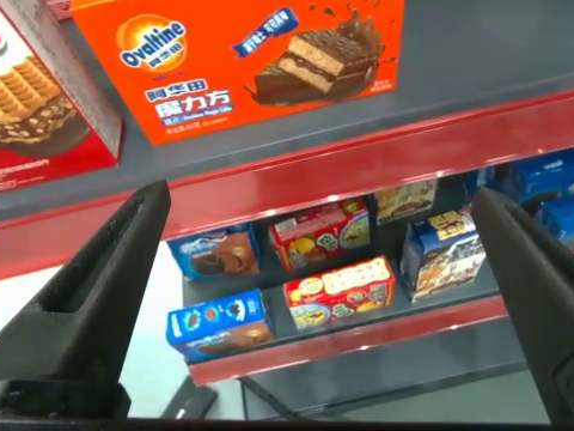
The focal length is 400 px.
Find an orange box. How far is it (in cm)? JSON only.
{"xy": [219, 65], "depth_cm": 22.2}
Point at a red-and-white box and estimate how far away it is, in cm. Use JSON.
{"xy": [11, 114], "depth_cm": 21.2}
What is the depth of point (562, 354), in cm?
8.2
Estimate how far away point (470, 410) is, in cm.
85.5
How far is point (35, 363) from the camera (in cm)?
6.8
